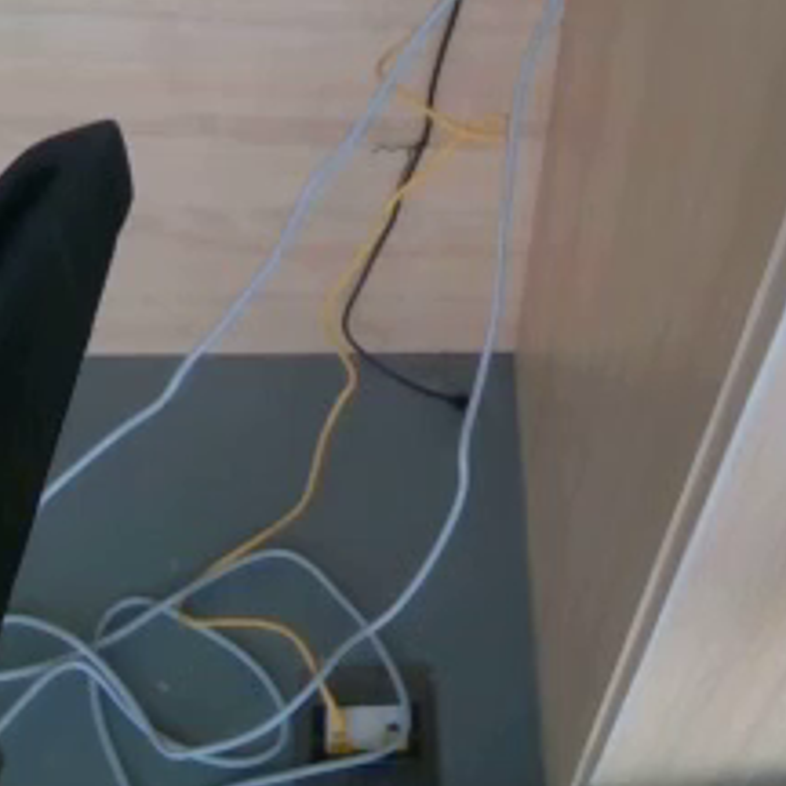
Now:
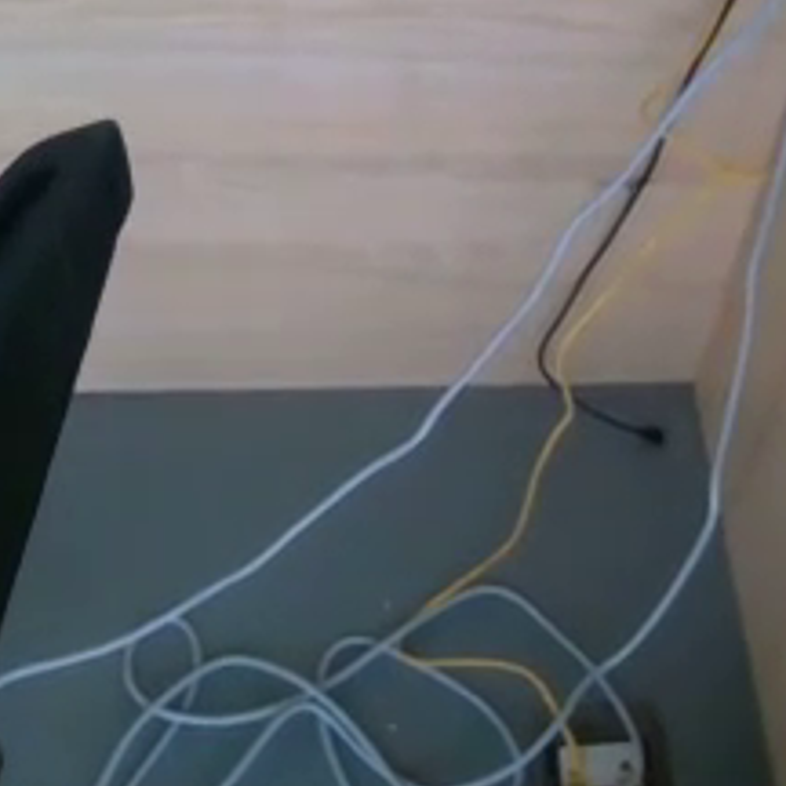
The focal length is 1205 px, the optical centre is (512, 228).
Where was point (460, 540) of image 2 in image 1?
[252, 503]
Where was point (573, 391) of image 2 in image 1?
[368, 359]
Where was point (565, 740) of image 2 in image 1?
[325, 699]
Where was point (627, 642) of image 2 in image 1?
[395, 602]
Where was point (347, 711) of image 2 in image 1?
[116, 669]
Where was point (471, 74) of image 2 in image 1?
[225, 34]
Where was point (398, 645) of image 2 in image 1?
[177, 606]
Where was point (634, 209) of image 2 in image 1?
[416, 174]
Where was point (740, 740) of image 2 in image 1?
[512, 706]
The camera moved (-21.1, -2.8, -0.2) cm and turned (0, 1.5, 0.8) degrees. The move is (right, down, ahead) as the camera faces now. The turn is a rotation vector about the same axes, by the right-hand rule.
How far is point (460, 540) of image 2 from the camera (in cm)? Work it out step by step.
Match in image 1: (252, 503)
Lens distortion: small
Without the rotation = (252, 503) rotated by (0, -1.5, -0.8) degrees = (223, 508)
Shift in x = 223 − 460 = -237 px
Pixels from centre = 223 − 512 = -289 px
Depth = (focal length × move right − pixels from centre × move ahead) ÷ shift = (1205 × (-21.1) − (-289) × (-0.2)) ÷ (-237) = (-25425.5 − 57.8) ÷ (-237) = -25483.3 ÷ (-237) = 107.5 cm
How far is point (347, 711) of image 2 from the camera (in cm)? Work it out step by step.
Match in image 1: (116, 669)
Lens distortion: small
Without the rotation = (116, 669) rotated by (0, -1.5, -0.8) degrees = (87, 679)
Shift in x = 87 − 347 = -260 px
Pixels from centre = 87 − 512 = -425 px
Depth = (focal length × move right − pixels from centre × move ahead) ÷ shift = (1205 × (-21.1) − (-425) × (-0.2)) ÷ (-260) = (-25425.5 − 85) ÷ (-260) = -25510.5 ÷ (-260) = 98.1 cm
